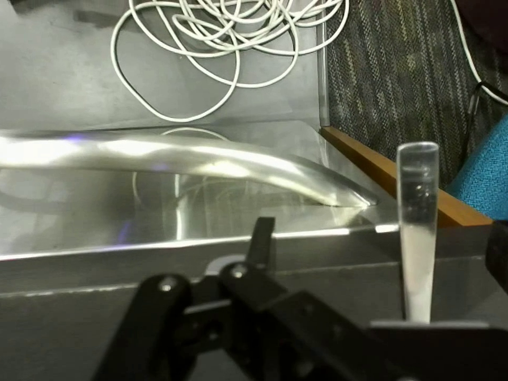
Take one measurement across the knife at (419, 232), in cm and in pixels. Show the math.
Real size ≈ 1.6 cm
Edge pixels: (399, 232), (436, 232)
Size in the image = 436 − 399 = 37 px
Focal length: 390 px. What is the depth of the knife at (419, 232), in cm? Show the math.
Depth = focal length × real size ÷ size in the image = 390 × 1.6 ÷ 37 = 16.9 cm
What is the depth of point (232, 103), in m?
0.989
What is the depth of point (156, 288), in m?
0.102
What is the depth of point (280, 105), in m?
1.007
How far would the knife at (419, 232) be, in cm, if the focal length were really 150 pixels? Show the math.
Depth = focal length × real size ÷ size in the image = 150 × 1.6 ÷ 37 = 6.5 cm
